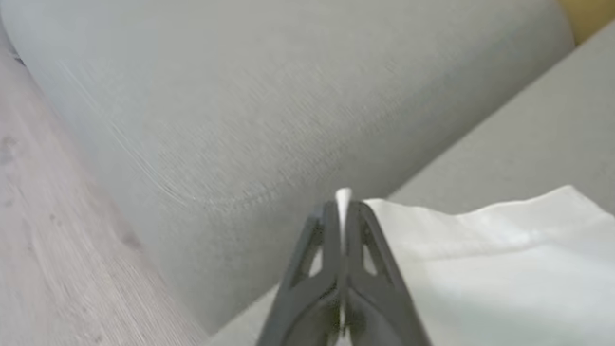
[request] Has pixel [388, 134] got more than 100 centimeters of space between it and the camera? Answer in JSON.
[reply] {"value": false}
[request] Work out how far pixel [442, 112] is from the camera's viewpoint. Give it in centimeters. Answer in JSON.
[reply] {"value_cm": 45.9}
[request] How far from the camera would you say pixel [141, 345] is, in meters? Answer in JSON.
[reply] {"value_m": 0.686}
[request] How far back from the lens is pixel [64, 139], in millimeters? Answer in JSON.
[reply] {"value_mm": 1154}
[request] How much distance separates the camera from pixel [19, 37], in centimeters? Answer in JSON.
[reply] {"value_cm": 91.8}
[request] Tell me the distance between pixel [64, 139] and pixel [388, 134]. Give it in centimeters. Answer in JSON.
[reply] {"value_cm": 98.0}
